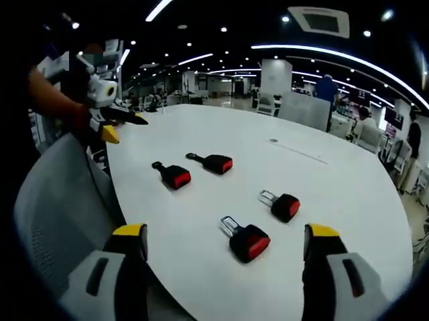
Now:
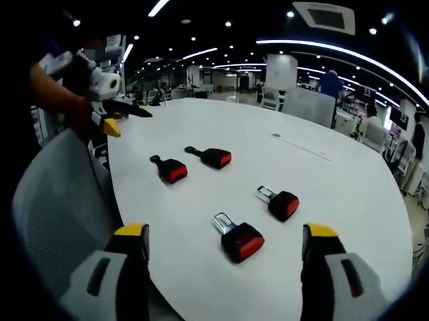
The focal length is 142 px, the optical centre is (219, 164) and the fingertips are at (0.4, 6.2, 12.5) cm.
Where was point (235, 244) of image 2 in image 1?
[244, 244]
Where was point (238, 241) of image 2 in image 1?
[246, 241]
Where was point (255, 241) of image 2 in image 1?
[262, 241]
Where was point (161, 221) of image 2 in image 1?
[167, 226]
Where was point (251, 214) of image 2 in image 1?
[254, 216]
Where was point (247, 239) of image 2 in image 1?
[254, 239]
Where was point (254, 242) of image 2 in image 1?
[261, 242]
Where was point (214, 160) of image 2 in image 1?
[216, 166]
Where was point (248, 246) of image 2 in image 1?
[256, 246]
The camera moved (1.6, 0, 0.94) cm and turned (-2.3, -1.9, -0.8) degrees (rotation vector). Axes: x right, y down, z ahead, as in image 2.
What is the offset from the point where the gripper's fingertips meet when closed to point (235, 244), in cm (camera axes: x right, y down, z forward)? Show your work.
In image 1: (244, 244)
Lens distortion: too large to triangulate
Depth ≈ 16.4 cm
Right of the camera ≈ 2.1 cm
Down from the camera ≈ 10.5 cm
From the fingertips = (right, down, depth) − fingertips = (2.1, 10.5, 16.4) − (0.4, 6.2, 12.5) = (1.7, 4.3, 3.9) cm
Between the fingers? no
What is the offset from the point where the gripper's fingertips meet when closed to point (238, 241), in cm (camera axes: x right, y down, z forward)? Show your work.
In image 1: (246, 241)
Lens distortion: too large to triangulate
Depth ≈ 16.7 cm
Right of the camera ≈ 2.5 cm
Down from the camera ≈ 10.2 cm
From the fingertips = (right, down, depth) − fingertips = (2.5, 10.2, 16.7) − (0.4, 6.2, 12.5) = (2.1, 4.0, 4.2) cm
Between the fingers? no
